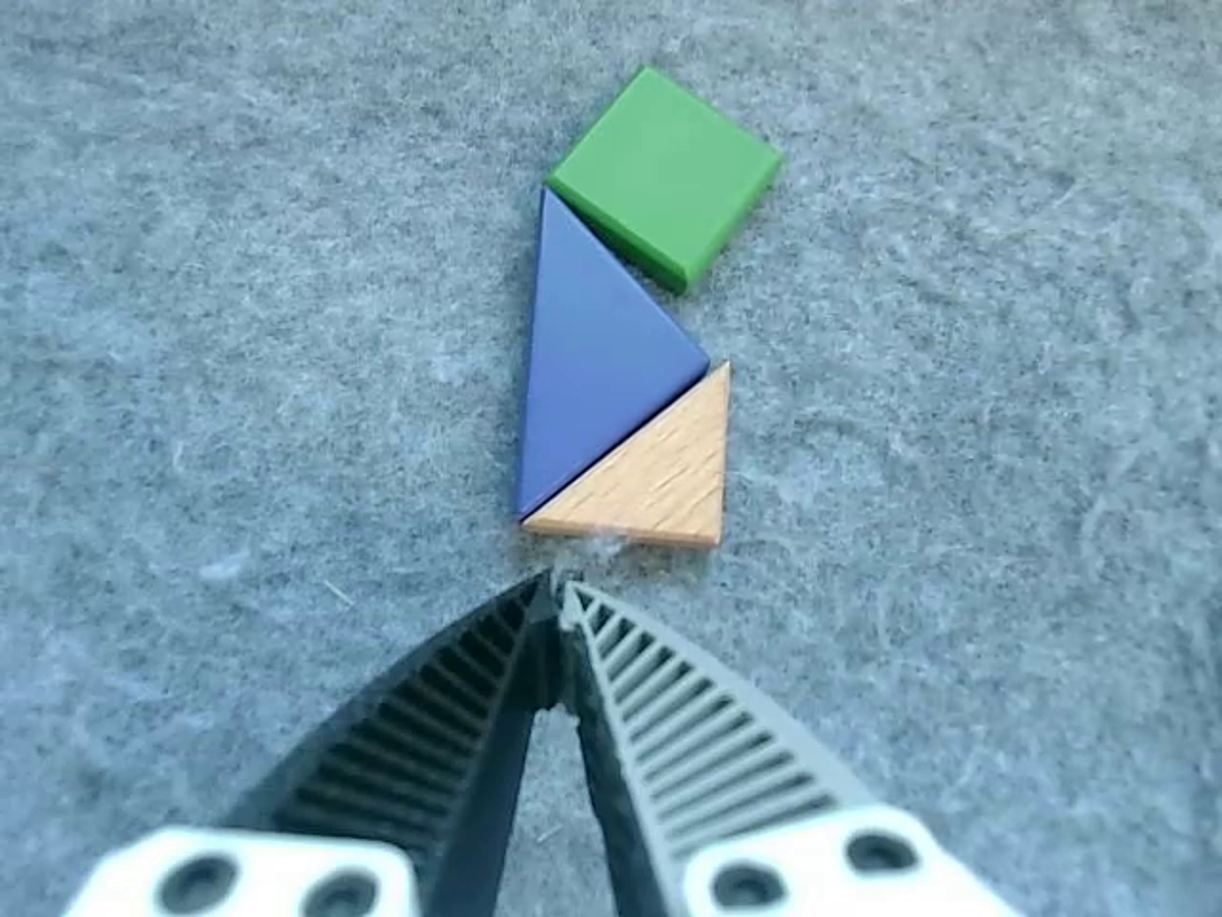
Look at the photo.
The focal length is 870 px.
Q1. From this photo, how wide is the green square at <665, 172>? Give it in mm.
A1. 34 mm

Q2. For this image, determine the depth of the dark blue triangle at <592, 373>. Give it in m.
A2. 0.154 m

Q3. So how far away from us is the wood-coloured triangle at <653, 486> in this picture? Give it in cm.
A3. 15.3 cm

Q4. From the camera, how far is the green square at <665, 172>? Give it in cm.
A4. 16.9 cm

